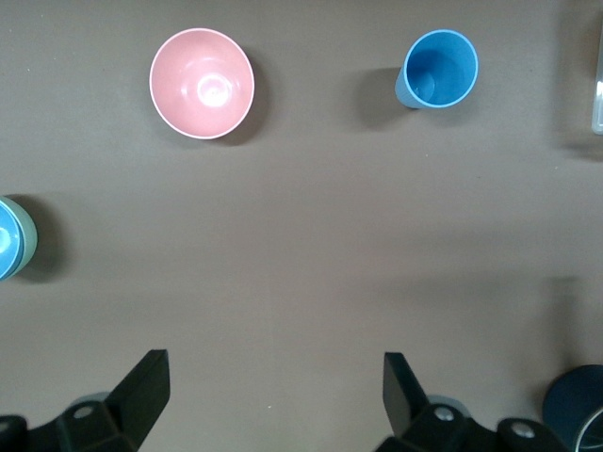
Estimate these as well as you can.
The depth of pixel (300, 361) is 23.1 inches.
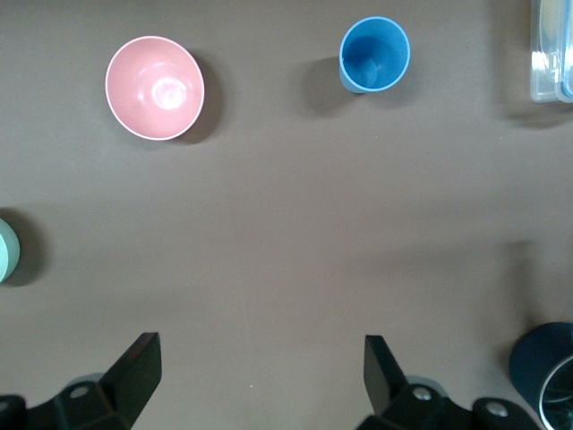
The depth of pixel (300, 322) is 23.0 inches.
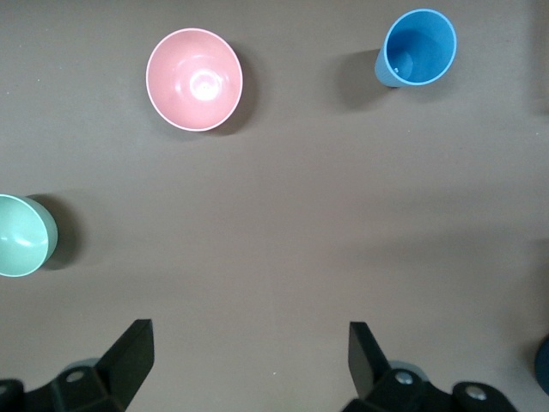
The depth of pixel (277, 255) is 21.7 inches.
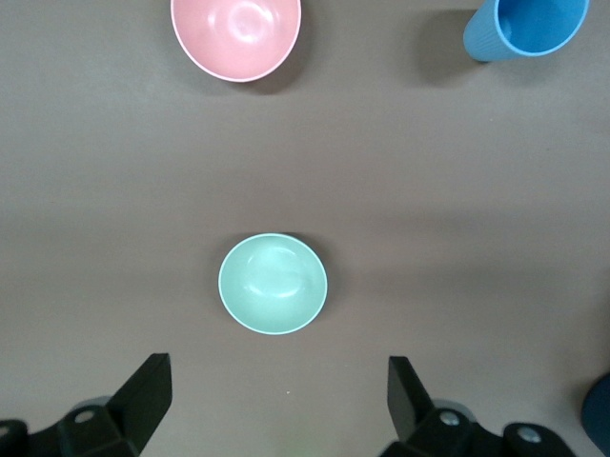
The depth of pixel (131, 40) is 17.1 inches.
